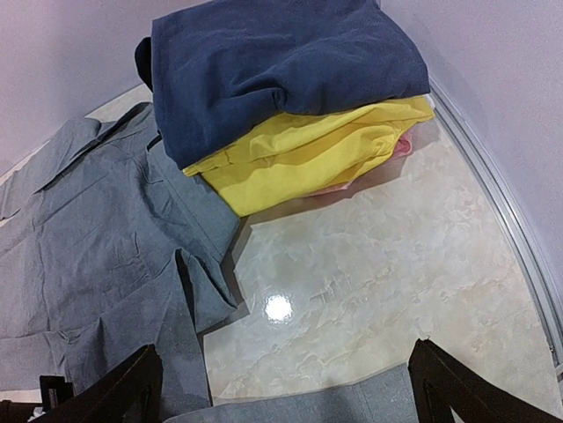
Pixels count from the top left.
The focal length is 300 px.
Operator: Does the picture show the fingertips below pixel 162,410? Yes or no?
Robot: no
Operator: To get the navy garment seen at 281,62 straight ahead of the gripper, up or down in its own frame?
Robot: up
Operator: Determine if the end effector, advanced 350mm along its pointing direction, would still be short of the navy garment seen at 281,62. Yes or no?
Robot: no
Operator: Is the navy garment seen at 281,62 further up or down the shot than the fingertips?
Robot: up
